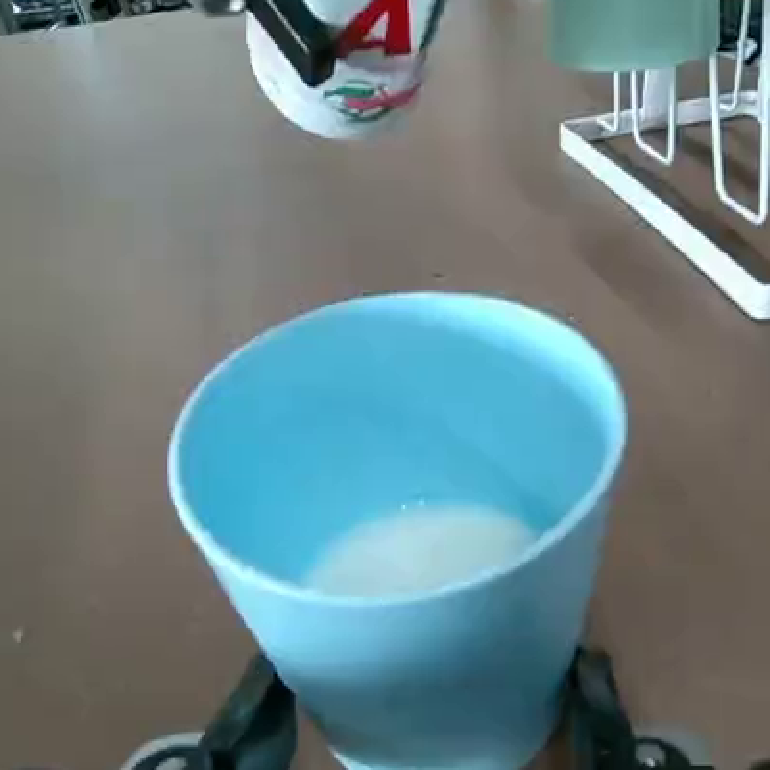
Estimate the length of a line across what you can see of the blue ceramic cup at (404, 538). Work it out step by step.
Physical span ≈ 6.7 cm
Edge pixels: (170, 487), (594, 580)
Apparent span = sqrt((594 - 170)^2 + (580 - 487)^2) = 434 px
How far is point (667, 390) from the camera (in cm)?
25.8
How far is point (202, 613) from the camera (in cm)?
19.8
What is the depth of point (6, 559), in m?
0.22
